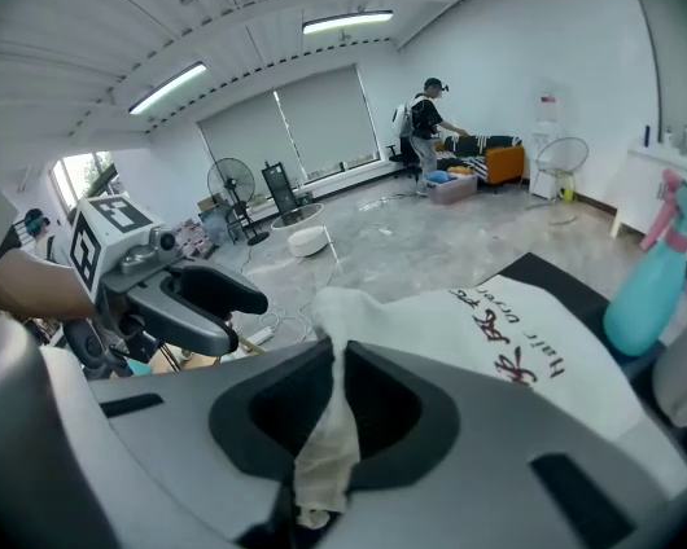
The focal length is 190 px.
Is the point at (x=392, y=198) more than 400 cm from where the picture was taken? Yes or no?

No

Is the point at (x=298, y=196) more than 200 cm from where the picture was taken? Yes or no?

Yes

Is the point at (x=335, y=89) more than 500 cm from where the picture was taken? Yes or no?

No

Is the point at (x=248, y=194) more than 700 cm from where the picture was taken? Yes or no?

No

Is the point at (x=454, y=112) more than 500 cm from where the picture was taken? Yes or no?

No

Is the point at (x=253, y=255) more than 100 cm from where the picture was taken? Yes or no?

Yes

